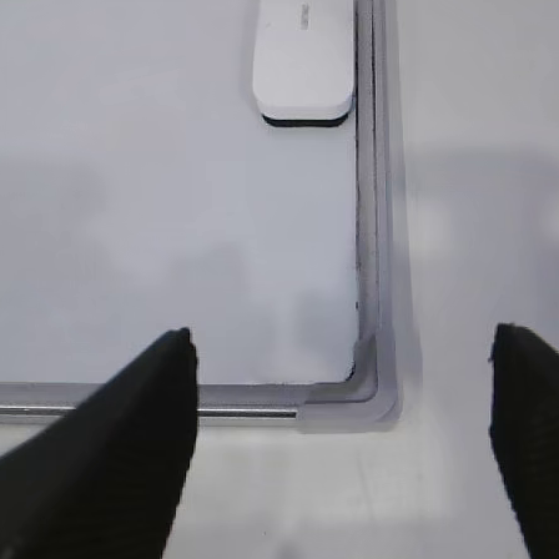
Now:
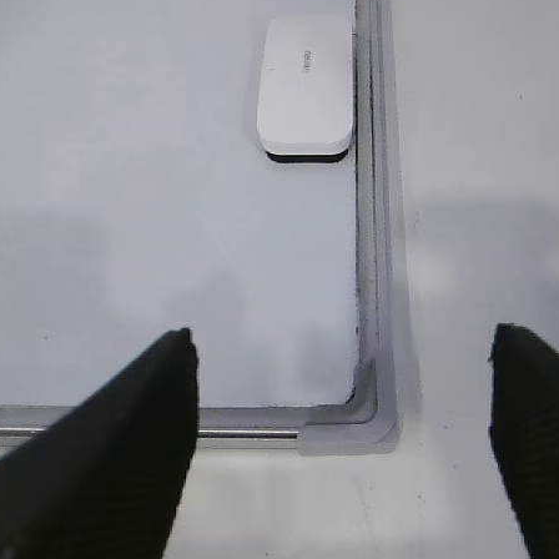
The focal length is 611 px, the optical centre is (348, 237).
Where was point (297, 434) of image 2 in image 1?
[296, 413]
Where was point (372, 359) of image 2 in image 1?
[372, 336]
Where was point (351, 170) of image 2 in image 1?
[351, 135]
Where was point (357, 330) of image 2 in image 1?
[357, 305]
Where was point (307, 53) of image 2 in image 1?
[305, 6]
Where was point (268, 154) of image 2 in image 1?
[265, 117]
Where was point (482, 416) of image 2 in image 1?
[484, 393]
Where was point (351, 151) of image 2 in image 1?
[351, 115]
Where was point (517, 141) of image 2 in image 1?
[525, 104]
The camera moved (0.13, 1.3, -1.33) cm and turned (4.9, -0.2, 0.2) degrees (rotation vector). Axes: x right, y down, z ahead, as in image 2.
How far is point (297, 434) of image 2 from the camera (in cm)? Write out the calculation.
In image 1: (296, 413)
Lens distortion: small
Without the rotation = (296, 413) rotated by (-4.9, 0.2, -0.2) degrees = (297, 471)
Disparity in y = 471 - 434 = 37 px
Pixels from centre = 471 - 237 = 234 px
Depth = (focal length * move down - pixels from centre * move ahead) / disparity = (611 * 1.3 - 234 * (-1.33)) / 37 = (794.3 - (-311.22)) / 37 = 1105.52 / 37 = 29.9 cm
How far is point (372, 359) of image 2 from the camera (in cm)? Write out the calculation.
In image 1: (372, 336)
Lens distortion: small
Without the rotation = (372, 336) rotated by (-4.9, 0.2, -0.2) degrees = (375, 390)
Disparity in y = 390 - 359 = 31 px
Pixels from centre = 390 - 237 = 153 px
Depth = (focal length * move down - pixels from centre * move ahead) / disparity = (611 * 1.3 - 153 * (-1.33)) / 31 = (794.3 - (-203.49)) / 31 = 997.79 / 31 = 32.2 cm
